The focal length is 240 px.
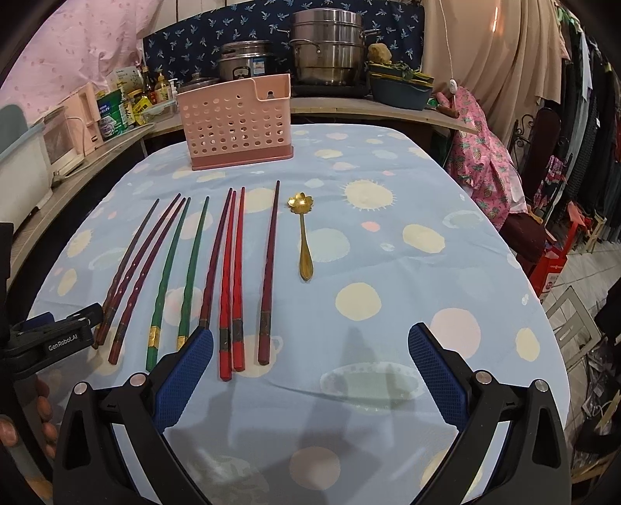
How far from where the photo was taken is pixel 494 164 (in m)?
0.672

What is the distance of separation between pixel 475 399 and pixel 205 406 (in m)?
0.154

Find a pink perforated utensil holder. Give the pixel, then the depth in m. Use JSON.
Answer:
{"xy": [237, 121], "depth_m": 0.318}

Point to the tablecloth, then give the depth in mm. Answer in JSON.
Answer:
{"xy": [388, 249], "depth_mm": 223}

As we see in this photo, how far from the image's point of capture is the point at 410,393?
132mm

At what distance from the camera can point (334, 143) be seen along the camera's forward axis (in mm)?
421

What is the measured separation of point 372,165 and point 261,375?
0.330 meters

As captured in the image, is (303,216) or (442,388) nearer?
(442,388)

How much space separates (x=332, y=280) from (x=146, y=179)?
0.423 m

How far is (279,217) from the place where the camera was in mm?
261

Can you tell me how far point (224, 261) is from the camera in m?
0.214

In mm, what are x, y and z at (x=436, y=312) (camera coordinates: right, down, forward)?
(100, 41, 173)

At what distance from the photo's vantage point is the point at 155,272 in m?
0.210

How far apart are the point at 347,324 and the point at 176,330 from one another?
0.447 feet

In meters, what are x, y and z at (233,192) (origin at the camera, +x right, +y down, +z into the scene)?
(-0.105, -0.091, 0.300)

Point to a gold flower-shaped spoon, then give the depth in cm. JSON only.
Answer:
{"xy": [304, 233], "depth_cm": 24.1}

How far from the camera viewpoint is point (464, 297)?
0.181 metres

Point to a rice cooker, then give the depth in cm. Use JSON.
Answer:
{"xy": [245, 62], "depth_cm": 65.6}

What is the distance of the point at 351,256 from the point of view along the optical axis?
218mm

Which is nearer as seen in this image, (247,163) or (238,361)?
(238,361)

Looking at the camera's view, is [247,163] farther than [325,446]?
Yes
